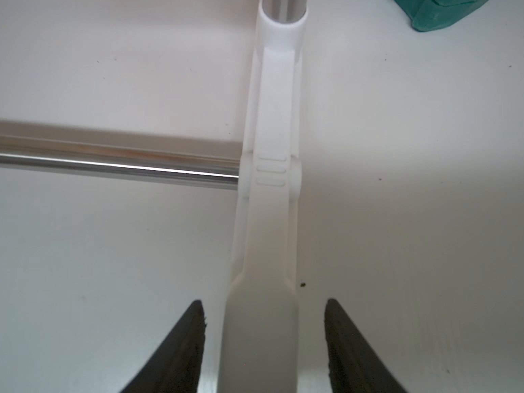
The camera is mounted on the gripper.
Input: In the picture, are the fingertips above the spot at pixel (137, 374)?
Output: yes
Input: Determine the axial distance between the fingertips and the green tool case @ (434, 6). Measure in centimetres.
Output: 15.6 cm
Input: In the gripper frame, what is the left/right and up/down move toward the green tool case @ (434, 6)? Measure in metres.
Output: 0.132 m to the right, 0.125 m up
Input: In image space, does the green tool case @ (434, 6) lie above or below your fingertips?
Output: above
